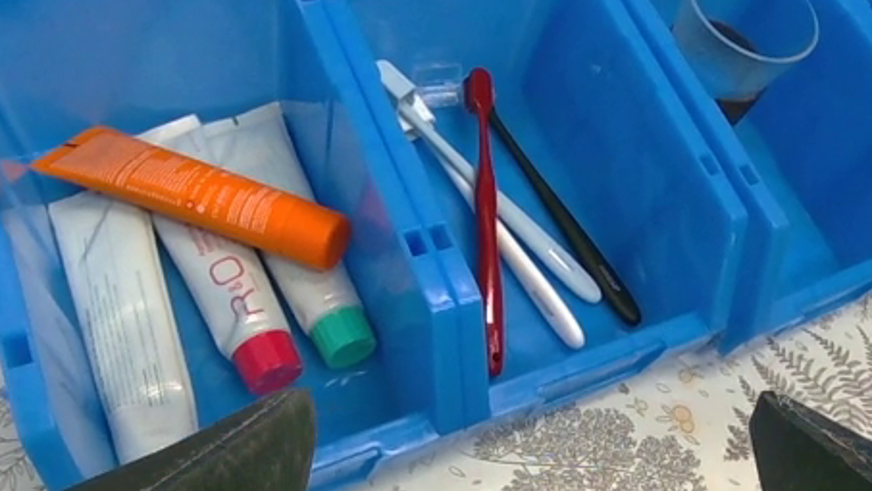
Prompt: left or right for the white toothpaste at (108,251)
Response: Left

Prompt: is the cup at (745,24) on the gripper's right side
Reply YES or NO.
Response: YES

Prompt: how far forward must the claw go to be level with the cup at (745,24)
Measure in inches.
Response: 15.9 inches

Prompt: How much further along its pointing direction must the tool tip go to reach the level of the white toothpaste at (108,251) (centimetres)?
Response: 16.9 centimetres

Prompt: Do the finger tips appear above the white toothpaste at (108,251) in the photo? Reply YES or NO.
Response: NO

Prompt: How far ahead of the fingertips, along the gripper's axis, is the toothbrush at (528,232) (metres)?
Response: 0.234 metres

